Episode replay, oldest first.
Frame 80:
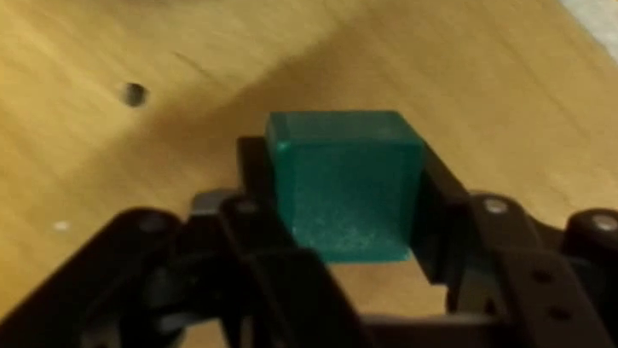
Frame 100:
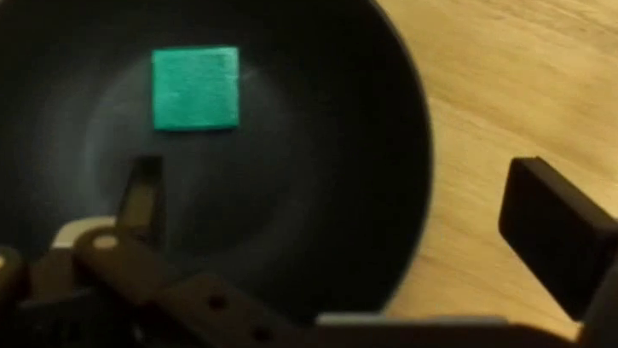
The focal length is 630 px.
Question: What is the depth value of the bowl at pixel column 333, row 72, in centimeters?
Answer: Approximately 25 cm

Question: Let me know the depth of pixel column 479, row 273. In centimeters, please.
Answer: Approximately 29 cm

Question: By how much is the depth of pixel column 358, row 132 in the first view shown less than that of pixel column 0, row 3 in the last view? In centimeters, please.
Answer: 4 cm

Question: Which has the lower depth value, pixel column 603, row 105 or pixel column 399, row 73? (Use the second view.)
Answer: Pixel column 399, row 73

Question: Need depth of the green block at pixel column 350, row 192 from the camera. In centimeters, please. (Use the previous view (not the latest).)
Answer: Approximately 15 cm

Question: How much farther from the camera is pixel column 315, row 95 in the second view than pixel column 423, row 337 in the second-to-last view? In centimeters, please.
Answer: 17 cm

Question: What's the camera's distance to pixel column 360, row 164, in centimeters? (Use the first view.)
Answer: Approximately 15 cm

